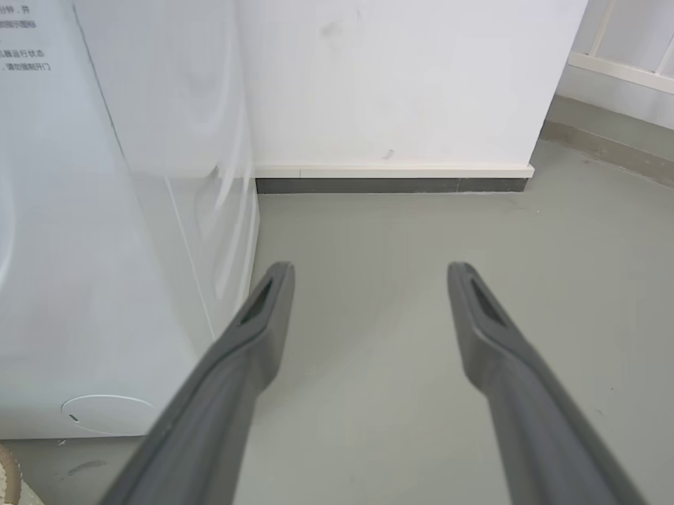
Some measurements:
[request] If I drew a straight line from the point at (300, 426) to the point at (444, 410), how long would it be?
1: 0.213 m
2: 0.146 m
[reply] 1: 0.213 m
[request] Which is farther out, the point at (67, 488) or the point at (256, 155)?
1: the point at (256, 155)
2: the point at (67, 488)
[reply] 1: the point at (256, 155)
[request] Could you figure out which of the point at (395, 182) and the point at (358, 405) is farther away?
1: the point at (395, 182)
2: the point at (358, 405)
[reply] 1: the point at (395, 182)
